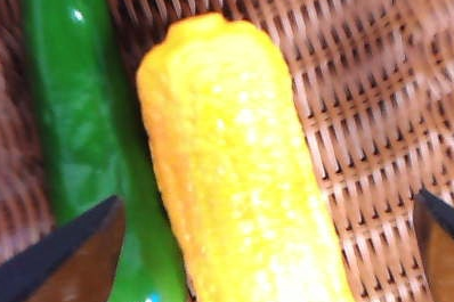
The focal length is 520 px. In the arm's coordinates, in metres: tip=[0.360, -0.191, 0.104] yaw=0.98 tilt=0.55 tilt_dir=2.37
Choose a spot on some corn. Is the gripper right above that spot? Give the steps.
Corn: at (240, 207)
Where the gripper would land: (266, 203)
Offset right in the picture ≈ -0.007 m
Offset up in the picture ≈ -0.001 m
Picture right, in the arm's axes = (cos(yaw), sin(yaw)) = (cos(0.98), sin(0.98)) = (0.557, 0.830)
Picture up, in the arm's axes = (-sin(yaw), cos(yaw)) = (-0.830, 0.557)
Move = offset right × picture right + offset up × picture up = -0.007 × (0.557, 0.830) + (-0.001) × (-0.830, 0.557) = (-0.003, -0.006) m
Goal = tip + move = (0.360, -0.191) + (-0.003, -0.006) = (0.357, -0.197) m
Distance to move = √((-0.003)² + (-0.006)²) = 0.007 m
Lined up (within 0.02 m)? 0.007 < 0.02, so yes
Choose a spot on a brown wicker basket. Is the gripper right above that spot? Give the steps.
Brown wicker basket: at (445, 92)
Where the gripper would land: (266, 203)
Offset right in the picture ≈ 0.073 m
Offset up in the picture ≈ 0.038 m
Picture right, in the arm's axes = (cos(yaw), sin(yaw)) = (cos(0.98), sin(0.98)) = (0.557, 0.830)
Picture up, in the arm's axes = (-sin(yaw), cos(yaw)) = (-0.830, 0.557)
Move = offset right × picture right + offset up × picture up = 0.073 × (0.557, 0.830) + 0.038 × (-0.830, 0.557) = (0.009, 0.082) m
Goal = tip + move = (0.360, -0.191) + (0.009, 0.082) = (0.369, -0.109) m
Distance to move = √(0.009² + 0.082²) = 0.082 m
Lined up (within 0.02 m)? 0.082 ≥ 0.02, so no
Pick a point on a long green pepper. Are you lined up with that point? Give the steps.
Long green pepper: at (69, 71)
Where the gripper would land: (266, 203)
Offset right in the picture ≈ -0.059 m
Offset up in the picture ≈ 0.039 m
Picture right, in the arm's axes = (cos(yaw), sin(yaw)) = (cos(0.98), sin(0.98)) = (0.557, 0.830)
Picture up, in the arm's axes = (-sin(yaw), cos(yaw)) = (-0.830, 0.557)
Move = offset right × picture right + offset up × picture up = -0.059 × (0.557, 0.830) + 0.039 × (-0.830, 0.557) = (-0.065, -0.027) m
Goal = tip + move = (0.360, -0.191) + (-0.065, -0.027) = (0.295, -0.218) m
Distance to move = √((-0.065)² + (-0.027)²) = 0.070 m
Lined up (within 0.02 m)? 0.070 ≥ 0.02, so no
